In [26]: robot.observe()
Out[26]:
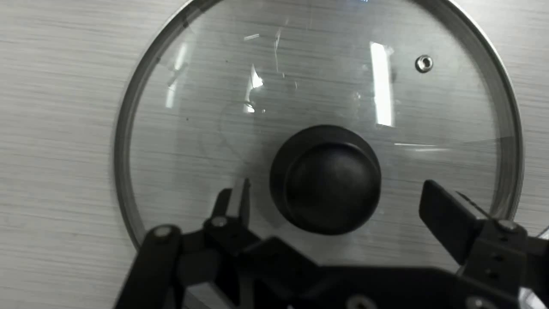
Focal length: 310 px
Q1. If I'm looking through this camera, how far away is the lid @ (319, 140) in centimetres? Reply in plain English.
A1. Along the camera's viewing axis, the lid @ (319, 140) is 15.0 cm out.

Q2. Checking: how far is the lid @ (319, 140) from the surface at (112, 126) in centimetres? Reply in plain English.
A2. The distance of the lid @ (319, 140) from the surface at (112, 126) is about 13.2 cm.

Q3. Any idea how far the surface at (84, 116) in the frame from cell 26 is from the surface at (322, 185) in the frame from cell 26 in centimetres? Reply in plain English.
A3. A straight line from the surface at (84, 116) in the frame from cell 26 to the surface at (322, 185) in the frame from cell 26 would be 15.4 cm long.

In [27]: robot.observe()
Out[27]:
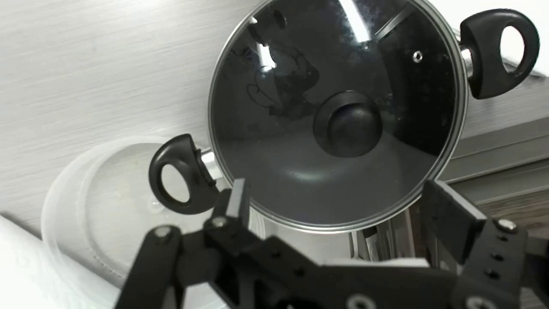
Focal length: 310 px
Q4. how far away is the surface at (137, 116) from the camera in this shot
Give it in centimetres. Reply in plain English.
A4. Relative to the camera, the surface at (137, 116) sits at a depth of 38.6 cm.

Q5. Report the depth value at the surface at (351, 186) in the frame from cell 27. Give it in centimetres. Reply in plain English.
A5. Looking through the camera, the surface at (351, 186) in the frame from cell 27 is about 33.8 cm away.

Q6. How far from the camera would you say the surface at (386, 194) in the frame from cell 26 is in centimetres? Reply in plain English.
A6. Seen from the camera, the surface at (386, 194) in the frame from cell 26 lies at a depth of 20.4 cm.

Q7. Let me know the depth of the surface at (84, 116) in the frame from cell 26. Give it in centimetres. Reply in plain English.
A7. The depth of the surface at (84, 116) in the frame from cell 26 is 19.6 cm.

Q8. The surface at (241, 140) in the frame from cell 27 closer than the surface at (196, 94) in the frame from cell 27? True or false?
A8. True

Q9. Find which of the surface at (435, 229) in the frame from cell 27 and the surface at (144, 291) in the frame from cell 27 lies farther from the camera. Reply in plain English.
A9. From the camera's viewpoint, the farther of the surface at (435, 229) in the frame from cell 27 and the surface at (144, 291) in the frame from cell 27 is the surface at (435, 229) in the frame from cell 27.

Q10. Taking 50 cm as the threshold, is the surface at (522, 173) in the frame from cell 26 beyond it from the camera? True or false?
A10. False

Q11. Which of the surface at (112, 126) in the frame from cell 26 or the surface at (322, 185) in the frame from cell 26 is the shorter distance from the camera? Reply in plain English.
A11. Of the two, the surface at (112, 126) in the frame from cell 26 and the surface at (322, 185) in the frame from cell 26, the one nearest the camera is the surface at (322, 185) in the frame from cell 26.

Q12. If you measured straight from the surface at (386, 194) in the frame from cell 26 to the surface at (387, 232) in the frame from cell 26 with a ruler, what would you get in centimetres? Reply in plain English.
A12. The estimated distance from the surface at (387, 232) in the frame from cell 26 to the surface at (386, 194) in the frame from cell 26 is 2.6 cm.

